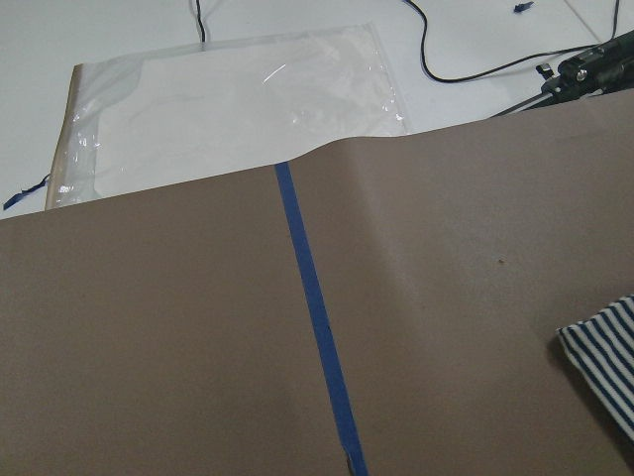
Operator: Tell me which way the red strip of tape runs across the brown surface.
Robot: The strip of tape is blue, not red, and it runs from the top edge of the brown surface down to the bottom of the photo.
Operator: Between the spot at pixel column 253, row 299 and the spot at pixel column 94, row 49, which is nearer the lens?
Robot: In the depth comparison of the spot at pixel column 94, row 49 and the spot at pixel column 253, row 299, the closer one is the spot at pixel column 253, row 299.
Operator: Is the blue tape lines at column 315, row 317 less than 0.7 m out from the lens?
Robot: Yes
Operator: What's the range from the camera to the spot at pixel column 277, row 185? No need to be exact.
Robot: Along the camera's viewing axis, the spot at pixel column 277, row 185 is 0.33 m out.
Operator: Tell me how far it is between the blue tape lines at column 315, row 317 and the spot at pixel column 42, row 449. No need to be exact.
Robot: The Euclidean distance from the blue tape lines at column 315, row 317 to the spot at pixel column 42, row 449 measures 0.17 m.
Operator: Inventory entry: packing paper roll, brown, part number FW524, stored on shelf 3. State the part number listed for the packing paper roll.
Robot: FW524
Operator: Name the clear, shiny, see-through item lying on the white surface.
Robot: A clear plastic bag
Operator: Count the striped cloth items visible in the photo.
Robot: There is one striped cloth item.
